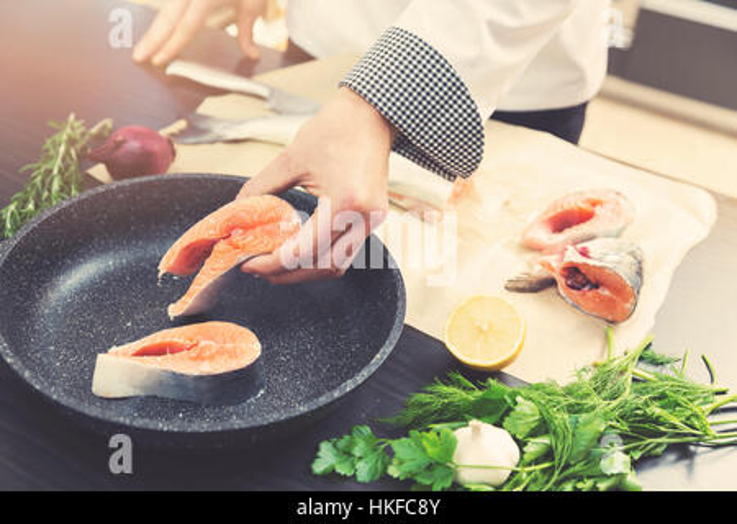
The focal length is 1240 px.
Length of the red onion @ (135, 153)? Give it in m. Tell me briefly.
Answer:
I'd put the red onion @ (135, 153) at 0.078 m.
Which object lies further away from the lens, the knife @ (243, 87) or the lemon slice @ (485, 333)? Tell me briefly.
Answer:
The knife sits farther back.
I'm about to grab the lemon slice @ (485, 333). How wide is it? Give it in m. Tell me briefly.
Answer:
Roughly 0.058 m.
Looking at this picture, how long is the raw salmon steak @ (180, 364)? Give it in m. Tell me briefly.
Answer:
0.115 m.
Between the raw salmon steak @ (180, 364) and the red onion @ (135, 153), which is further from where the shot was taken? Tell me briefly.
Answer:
The red onion lies farther out.
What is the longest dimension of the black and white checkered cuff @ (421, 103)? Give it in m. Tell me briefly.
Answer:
Approximately 0.130 m.
